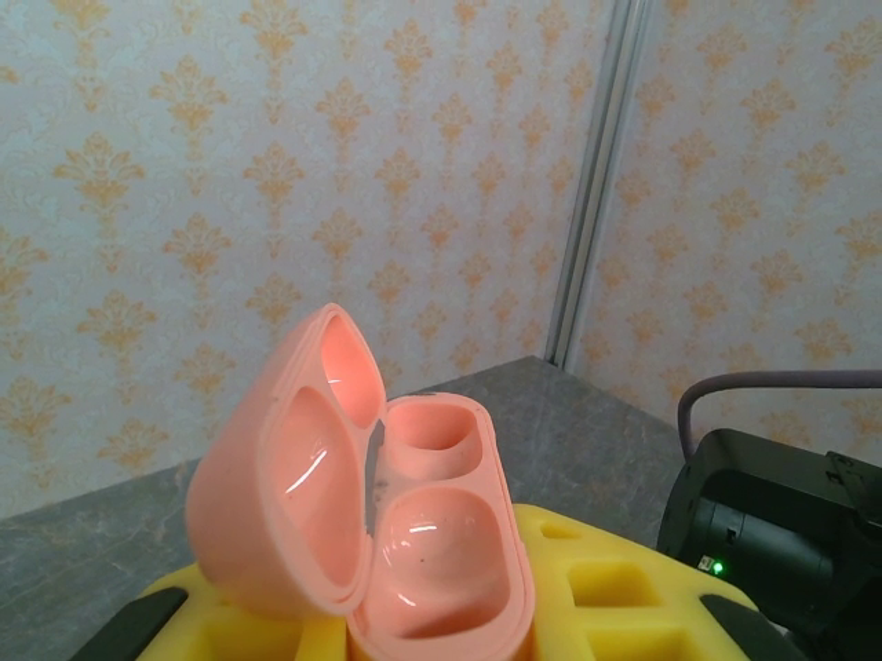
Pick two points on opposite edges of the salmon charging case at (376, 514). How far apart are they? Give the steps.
True size ≈ 4.0 cm
Opposite edges: (231, 418), (530, 617)
Apparent size = √((530 - 231)² + (617 - 418)²) = 359 px
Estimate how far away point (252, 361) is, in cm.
55.6
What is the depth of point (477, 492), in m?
0.08
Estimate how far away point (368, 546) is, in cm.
6.6
